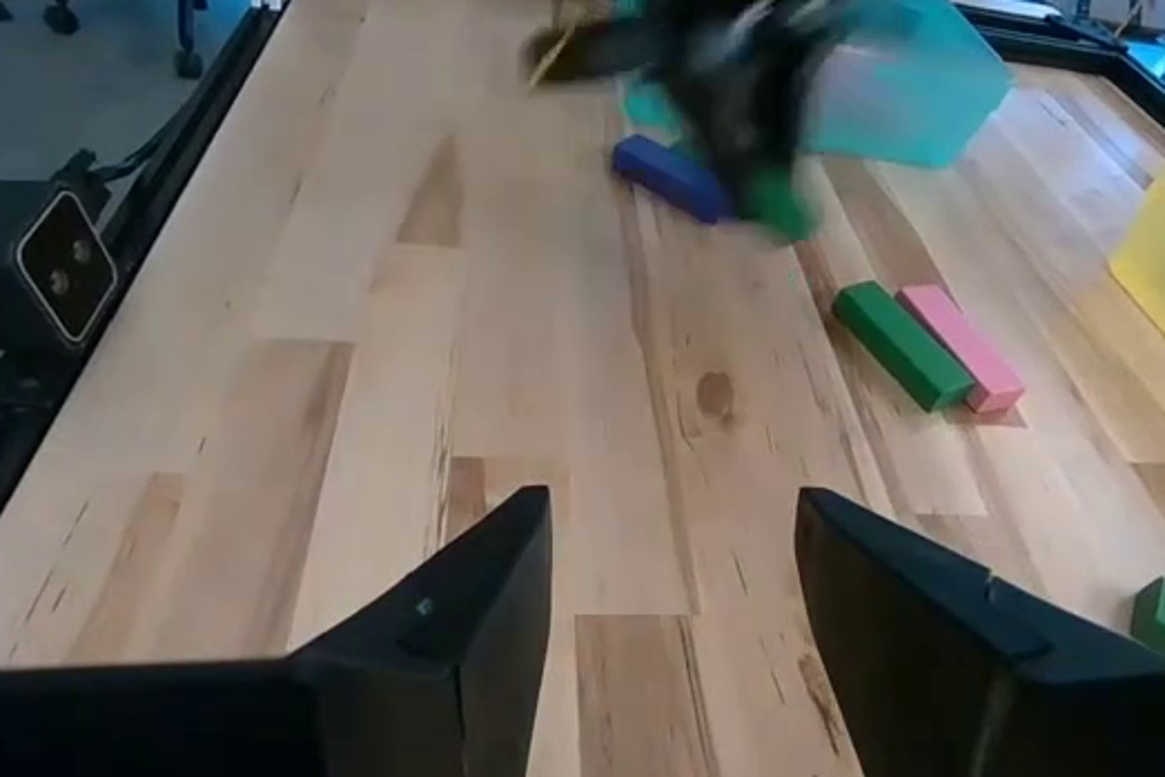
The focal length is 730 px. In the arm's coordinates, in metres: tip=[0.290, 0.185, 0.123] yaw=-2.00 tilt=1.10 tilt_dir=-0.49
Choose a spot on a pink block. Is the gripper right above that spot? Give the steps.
Pink block: at (999, 388)
Spot straight below the gripper: (596, 770)
Offset right in the picture ~ 0.181 m
Offset up in the picture ~ 0.169 m
Picture right, in the arm's axes = (cos(yaw), sin(yaw)) = (cos(-2.00), sin(-2.00)) = (-0.416, -0.909)
Picture up, in the arm's axes = (-sin(yaw), cos(yaw)) = (0.909, -0.416)
Move = offset right * picture right + offset up * picture up = 0.181 * (-0.416, -0.909) + 0.169 * (0.909, -0.416) = (0.078, -0.235) m
Target = tip + move = (0.290, 0.185) + (0.078, -0.235) = (0.368, -0.050) m
Length of the move = sqrt(0.078**2 + (-0.235)**2) = 0.248 m
Lined up (within 0.02 m)? 0.248 >= 0.02, so no
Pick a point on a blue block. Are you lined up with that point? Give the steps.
Blue block: at (647, 161)
Spot straight below the gripper: (596, 770)
Offset right in the picture ~ 0.017 m
Offset up in the picture ~ 0.314 m
Picture right, in the arm's axes = (cos(yaw), sin(yaw)) = (cos(-2.00), sin(-2.00)) = (-0.416, -0.909)
Picture up, in the arm's axes = (-sin(yaw), cos(yaw)) = (0.909, -0.416)
Move = offset right * picture right + offset up * picture up = 0.017 * (-0.416, -0.909) + 0.314 * (0.909, -0.416) = (0.278, -0.146) m
Target = tip + move = (0.290, 0.185) + (0.278, -0.146) = (0.568, 0.039) m
Length of the move = sqrt(0.278**2 + (-0.146)**2) = 0.314 m
Lined up (within 0.02 m)? 0.314 >= 0.02, so no
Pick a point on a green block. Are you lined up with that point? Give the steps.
Green block: at (901, 343)
Spot straight below the gripper: (596, 770)
Offset right in the picture ~ 0.139 m
Offset up in the picture ~ 0.190 m
Picture right, in the arm's axes = (cos(yaw), sin(yaw)) = (cos(-2.00), sin(-2.00)) = (-0.416, -0.909)
Picture up, in the arm's axes = (-sin(yaw), cos(yaw)) = (0.909, -0.416)
Move = offset right * picture right + offset up * picture up = 0.139 * (-0.416, -0.909) + 0.190 * (0.909, -0.416) = (0.115, -0.205) m
Target = tip + move = (0.290, 0.185) + (0.115, -0.205) = (0.405, -0.020) m
Length of the move = sqrt(0.115**2 + (-0.205)**2) = 0.235 m
Lined up (within 0.02 m)? 0.235 >= 0.02, so no
